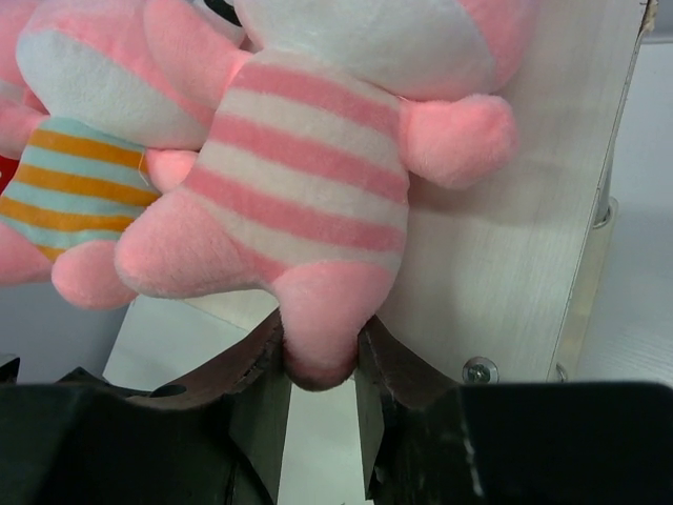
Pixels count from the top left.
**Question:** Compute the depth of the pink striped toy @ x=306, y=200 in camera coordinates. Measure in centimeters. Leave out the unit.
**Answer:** 12.0

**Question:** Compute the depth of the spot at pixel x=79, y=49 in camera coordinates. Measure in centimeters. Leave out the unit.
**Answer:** 17.6

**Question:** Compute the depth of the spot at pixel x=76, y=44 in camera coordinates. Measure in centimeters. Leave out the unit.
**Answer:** 17.5

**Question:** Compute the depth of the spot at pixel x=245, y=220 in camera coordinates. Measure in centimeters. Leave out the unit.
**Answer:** 12.2

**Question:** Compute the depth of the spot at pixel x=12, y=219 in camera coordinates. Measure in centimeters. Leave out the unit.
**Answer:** 19.3

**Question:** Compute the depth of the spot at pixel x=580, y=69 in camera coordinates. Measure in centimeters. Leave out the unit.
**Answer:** 14.7

